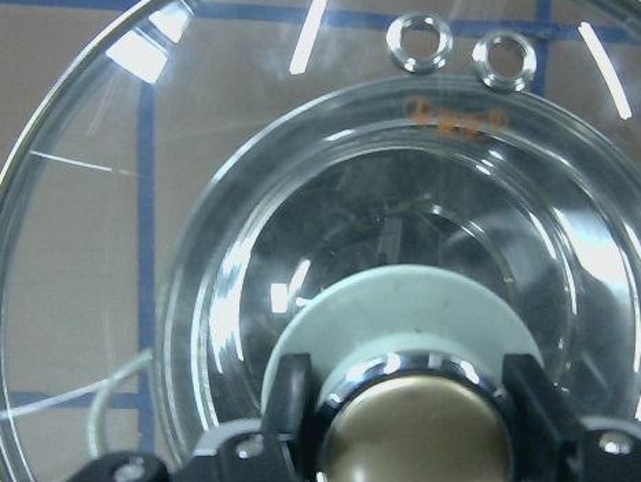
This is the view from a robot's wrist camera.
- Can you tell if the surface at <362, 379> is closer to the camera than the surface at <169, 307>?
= yes
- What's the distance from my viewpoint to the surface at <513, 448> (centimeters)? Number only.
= 13.3
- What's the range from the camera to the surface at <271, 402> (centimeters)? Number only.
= 13.2
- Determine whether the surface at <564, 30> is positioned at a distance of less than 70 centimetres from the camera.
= yes
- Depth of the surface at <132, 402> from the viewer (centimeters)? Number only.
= 41.1
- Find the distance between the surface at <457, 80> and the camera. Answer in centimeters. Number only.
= 19.6
